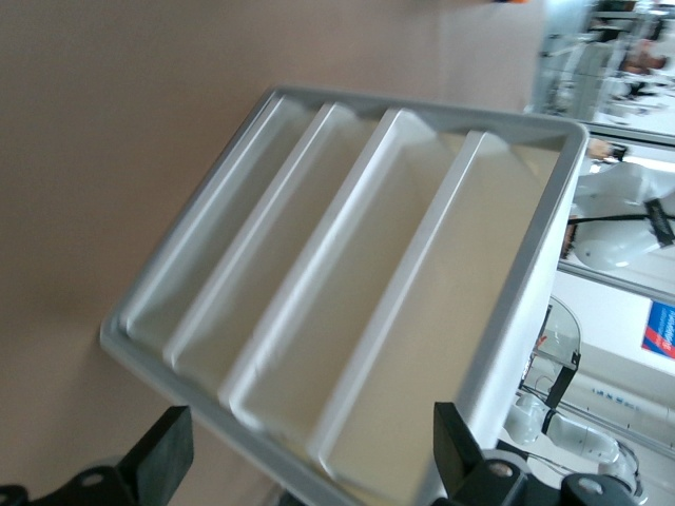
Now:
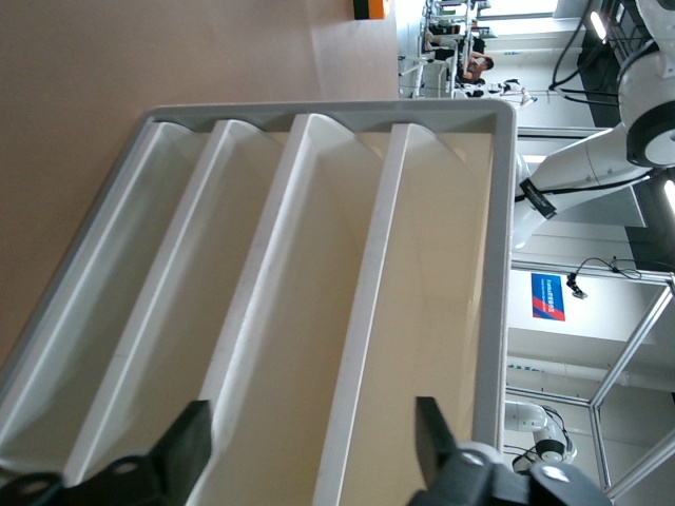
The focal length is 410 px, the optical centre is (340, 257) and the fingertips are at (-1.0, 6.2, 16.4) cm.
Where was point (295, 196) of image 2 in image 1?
[372, 178]
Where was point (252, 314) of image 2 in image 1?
[313, 271]
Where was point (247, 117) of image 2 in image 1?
[349, 103]
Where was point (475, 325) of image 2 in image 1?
[484, 324]
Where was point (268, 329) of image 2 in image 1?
[323, 286]
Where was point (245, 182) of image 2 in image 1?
[336, 159]
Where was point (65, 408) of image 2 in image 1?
[174, 306]
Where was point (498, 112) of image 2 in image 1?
[568, 135]
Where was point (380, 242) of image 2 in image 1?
[427, 234]
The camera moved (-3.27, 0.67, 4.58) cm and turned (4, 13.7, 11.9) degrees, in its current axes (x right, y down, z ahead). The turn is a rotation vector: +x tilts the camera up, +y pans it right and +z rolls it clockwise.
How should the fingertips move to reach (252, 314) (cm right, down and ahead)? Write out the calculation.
In image 1: (313, 271)
Lens distortion: small
Without the rotation = (313, 271) rotated by (-4, -13.7, -11.9) degrees = (218, 317)
Disparity in x = 218 - 252 = -34 px
Pixels from centre = 218 - 340 = -122 px
Depth = (focal length · move right - pixels from centre · move ahead) / disparity = (410 · (-3.27) - (-122) · 4.58) / (-34) = (-1340.7 - (-558.76)) / (-34) = -781.94 / (-34) = 23.0 cm
Right of the camera = (x - centre x) · depth / focal length = (252 - 340) · 23.0 / 410 = -4.9 cm
Down from the camera = (y - centre y) · depth / focal length = (314 - 257) · 23.0 / 410 = 3.2 cm
From the fingertips = (right, down, depth) - fingertips = (-4.9, 3.2, 23.0) - (-1.0, 6.2, 16.4) = (-3.9, -3.0, 6.6) cm
If I closed now, would that point be between the fingertips? no
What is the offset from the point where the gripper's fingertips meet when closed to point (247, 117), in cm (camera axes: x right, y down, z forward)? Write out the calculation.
In image 1: (349, 103)
Lens distortion: small
Without the rotation = (349, 103) rotated by (-4, -13.7, -11.9) degrees = (221, 142)
Disparity in x = 221 - 247 = -26 px
Pixels from centre = 221 - 340 = -119 px
Depth = (focal length · move right - pixels from centre · move ahead) / disparity = (410 · (-3.27) - (-119) · 4.58) / (-26) = (-1340.7 - (-545.02)) / (-26) = -795.68 / (-26) = 30.6 cm
Right of the camera = (x - centre x) · depth / focal length = (247 - 340) · 30.6 / 410 = -6.9 cm
Down from the camera = (y - centre y) · depth / focal length = (117 - 257) · 30.6 / 410 = -10.4 cm
From the fingertips = (right, down, depth) - fingertips = (-6.9, -10.4, 30.6) - (-1.0, 6.2, 16.4) = (-5.9, -16.6, 14.2) cm
If I closed now, would that point be between the fingertips? no
